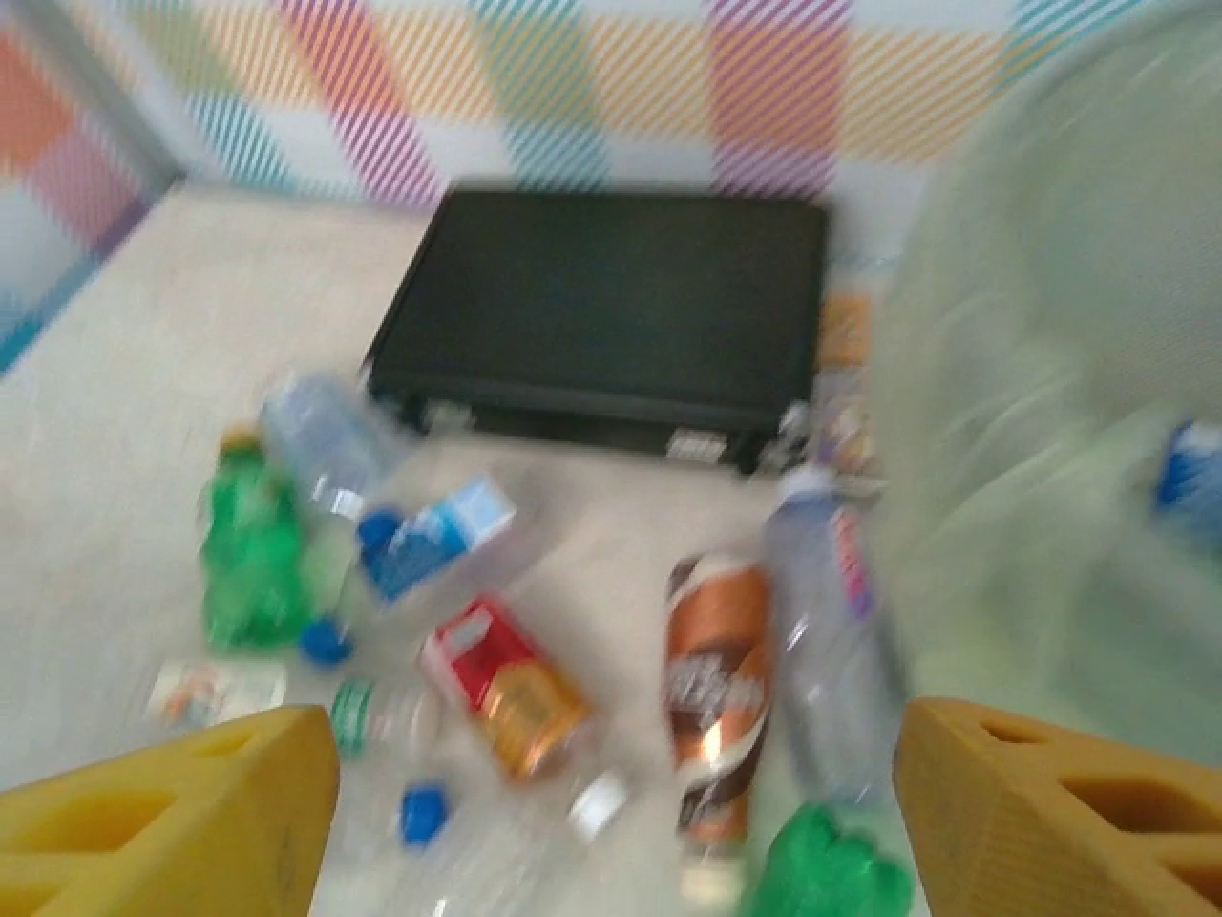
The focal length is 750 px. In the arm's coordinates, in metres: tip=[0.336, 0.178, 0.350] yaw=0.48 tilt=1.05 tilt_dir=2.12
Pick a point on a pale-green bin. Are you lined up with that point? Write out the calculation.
Pale-green bin: pixel (1032, 440)
Going straight down, the gripper lands at: (699, 904)
Offset right in the picture ≈ 0.082 m
Offset up in the picture ≈ 0.065 m
Picture right, in the arm's axes = (cos(yaw), sin(yaw)) = (cos(0.48), sin(0.48)) = (0.887, 0.462)
Picture up, in the arm's axes = (-sin(yaw), cos(yaw)) = (-0.462, 0.887)
Move = offset right · picture right + offset up · picture up = 0.082 · (0.887, 0.462) + 0.065 · (-0.462, 0.887) = (0.043, 0.096) m
Target = tip + move = (0.336, 0.178) + (0.043, 0.096) = (0.379, 0.274) m
Length of the move = √(0.043² + 0.096²) = 0.105 m
Lined up (within 0.02 m)? 0.105 ≥ 0.02, so no
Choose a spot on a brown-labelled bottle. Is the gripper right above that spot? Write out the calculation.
Brown-labelled bottle: pixel (716, 690)
Going straight down, the gripper lands at: (699, 904)
Offset right in the picture ≈ 0.016 m
Offset up in the picture ≈ 0.087 m
Picture right, in the arm's axes = (cos(yaw), sin(yaw)) = (cos(0.48), sin(0.48)) = (0.887, 0.462)
Picture up, in the arm's axes = (-sin(yaw), cos(yaw)) = (-0.462, 0.887)
Move = offset right · picture right + offset up · picture up = 0.016 · (0.887, 0.462) + 0.087 · (-0.462, 0.887) = (-0.026, 0.085) m
Target = tip + move = (0.336, 0.178) + (-0.026, 0.085) = (0.310, 0.263) m
Length of the move = √((-0.026)² + 0.085²) = 0.089 m
Lined up (within 0.02 m)? 0.089 ≥ 0.02, so no
